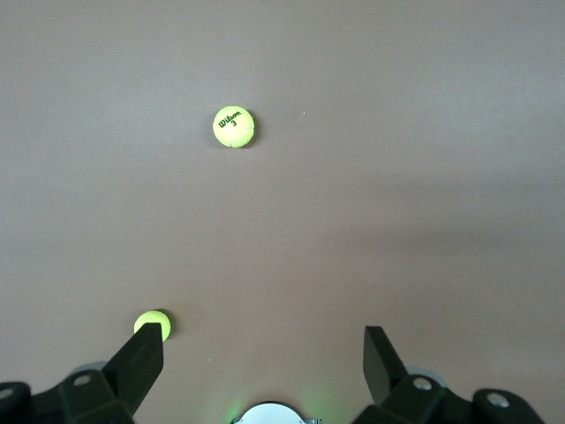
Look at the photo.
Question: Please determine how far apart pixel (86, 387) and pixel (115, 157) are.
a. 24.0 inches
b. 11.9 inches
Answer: a. 24.0 inches

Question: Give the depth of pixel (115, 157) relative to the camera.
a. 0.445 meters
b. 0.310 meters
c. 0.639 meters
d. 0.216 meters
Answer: c. 0.639 meters

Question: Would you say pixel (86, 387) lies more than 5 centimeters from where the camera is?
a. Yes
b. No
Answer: a. Yes

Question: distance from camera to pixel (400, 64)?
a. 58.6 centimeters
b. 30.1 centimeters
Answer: a. 58.6 centimeters

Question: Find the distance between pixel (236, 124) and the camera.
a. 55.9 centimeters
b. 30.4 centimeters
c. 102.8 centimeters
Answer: a. 55.9 centimeters

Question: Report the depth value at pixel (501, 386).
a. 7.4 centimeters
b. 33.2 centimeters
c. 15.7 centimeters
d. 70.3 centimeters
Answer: d. 70.3 centimeters

